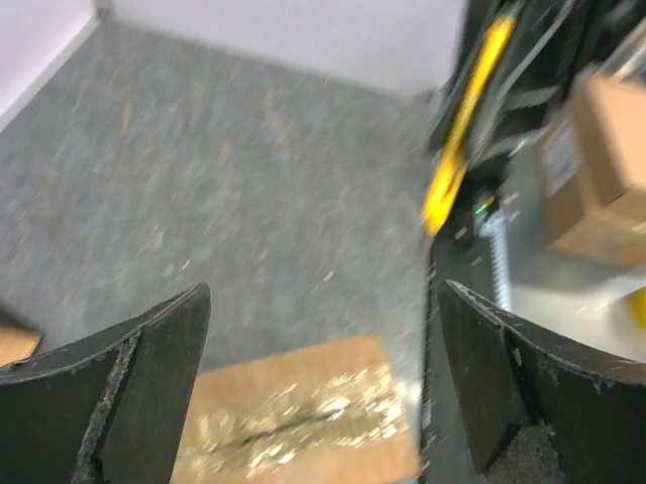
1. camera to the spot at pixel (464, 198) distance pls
664 millimeters.
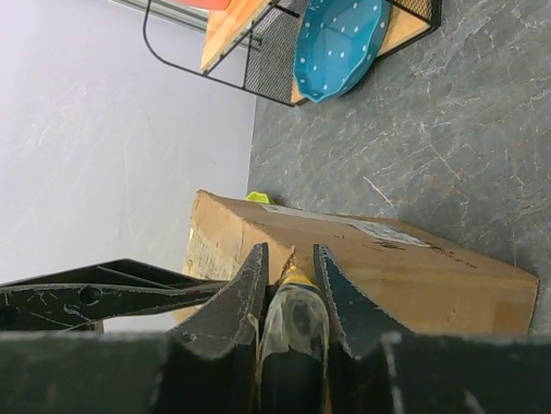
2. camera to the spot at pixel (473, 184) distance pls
370 millimeters.
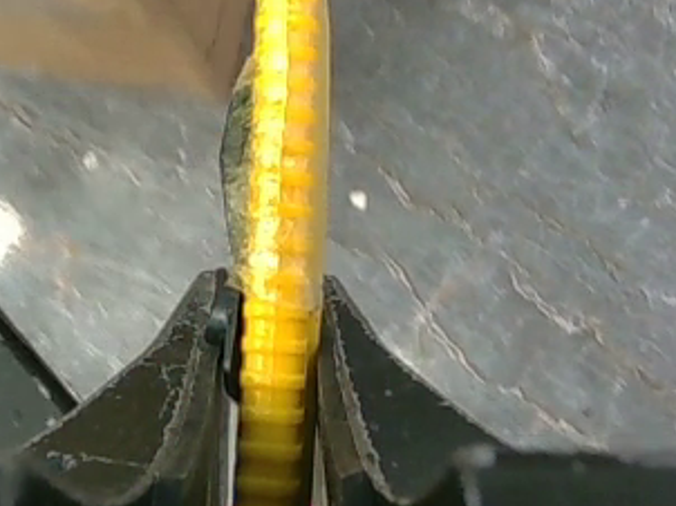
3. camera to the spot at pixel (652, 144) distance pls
381 millimeters.
